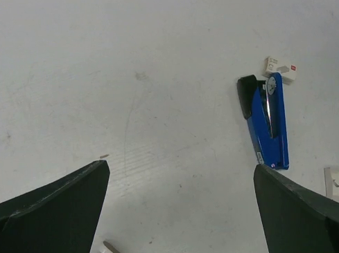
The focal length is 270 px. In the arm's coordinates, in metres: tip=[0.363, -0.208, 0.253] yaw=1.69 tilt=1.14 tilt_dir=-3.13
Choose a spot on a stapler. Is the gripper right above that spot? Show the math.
Stapler: at (271, 123)
Going straight down, the gripper lands at: (149, 191)
Gap right in the image ≈ 0.174 m
Gap up in the image ≈ 0.101 m
Image right, in the arm's axes = (cos(yaw), sin(yaw)) = (cos(1.69), sin(1.69)) = (-0.119, 0.993)
Image up, in the arm's axes = (-sin(yaw), cos(yaw)) = (-0.993, -0.119)
Move = gap right · image right + gap up · image up = 0.174 · (-0.119, 0.993) + 0.101 · (-0.993, -0.119) = (-0.121, 0.161) m
Target = tip + move = (0.363, -0.208) + (-0.121, 0.161) = (0.242, -0.047) m
Distance to move = √((-0.121)² + 0.161²) = 0.201 m
Lined up (within 0.02 m)? 0.201 ≥ 0.02, so no
